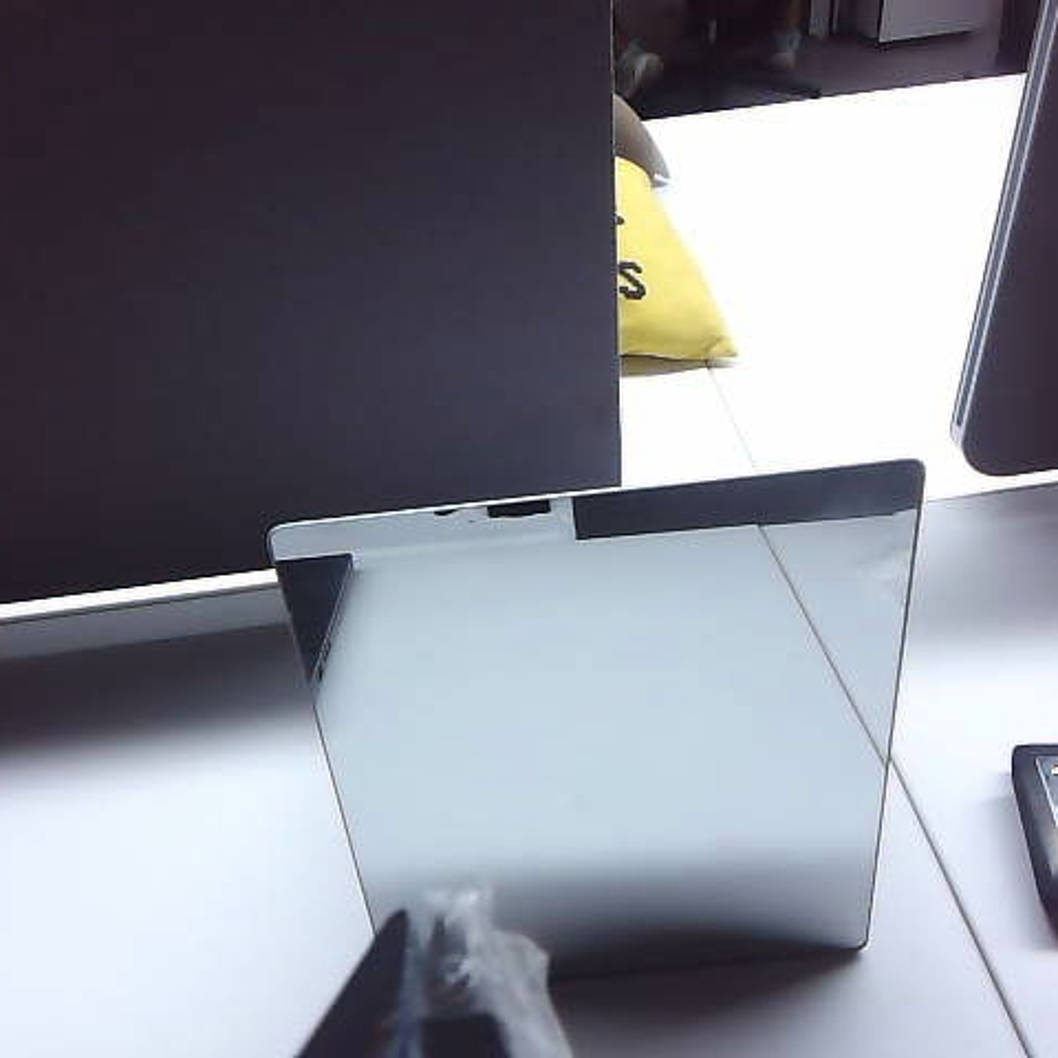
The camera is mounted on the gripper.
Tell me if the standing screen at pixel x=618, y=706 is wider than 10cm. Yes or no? yes
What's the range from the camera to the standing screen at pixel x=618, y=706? 33.8cm
